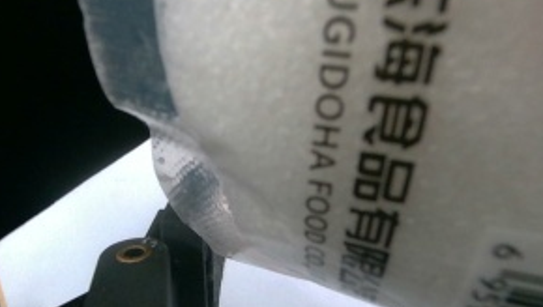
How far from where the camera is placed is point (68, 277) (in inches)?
12.43

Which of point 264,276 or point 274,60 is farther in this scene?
point 264,276

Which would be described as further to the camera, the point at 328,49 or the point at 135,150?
the point at 135,150

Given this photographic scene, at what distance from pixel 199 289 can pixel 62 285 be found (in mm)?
287

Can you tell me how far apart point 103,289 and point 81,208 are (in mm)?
339

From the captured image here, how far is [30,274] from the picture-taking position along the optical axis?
1.086 feet

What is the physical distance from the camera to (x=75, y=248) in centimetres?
33.7

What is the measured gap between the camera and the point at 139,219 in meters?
0.34

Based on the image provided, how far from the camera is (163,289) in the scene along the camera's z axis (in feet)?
0.22

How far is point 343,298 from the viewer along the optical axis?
0.24 meters

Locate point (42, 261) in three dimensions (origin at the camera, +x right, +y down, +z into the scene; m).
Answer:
(-0.195, 0.092, 0.337)

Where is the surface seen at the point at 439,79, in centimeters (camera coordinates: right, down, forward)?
(1.8, -0.8, 4.5)

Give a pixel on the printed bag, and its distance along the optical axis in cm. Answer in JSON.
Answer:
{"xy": [429, 102], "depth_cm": 4.6}

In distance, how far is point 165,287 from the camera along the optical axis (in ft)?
0.22

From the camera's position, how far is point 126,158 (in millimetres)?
407

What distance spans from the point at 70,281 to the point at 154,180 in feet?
0.35

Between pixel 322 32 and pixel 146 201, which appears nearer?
pixel 322 32

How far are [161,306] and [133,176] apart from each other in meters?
0.34
